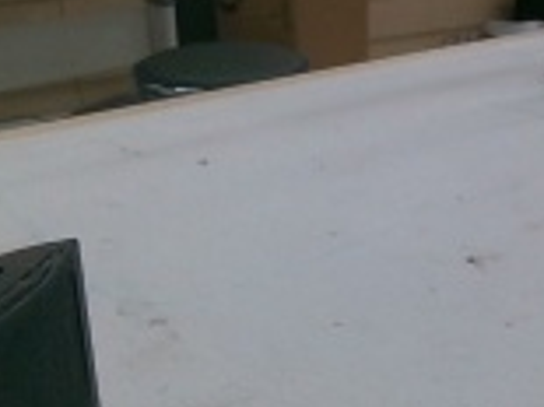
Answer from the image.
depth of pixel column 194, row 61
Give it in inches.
54.8
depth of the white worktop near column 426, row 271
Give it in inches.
10.8
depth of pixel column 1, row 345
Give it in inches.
3.0
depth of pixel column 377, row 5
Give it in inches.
113.0
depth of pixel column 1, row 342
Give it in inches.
3.0
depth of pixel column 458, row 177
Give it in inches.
14.1
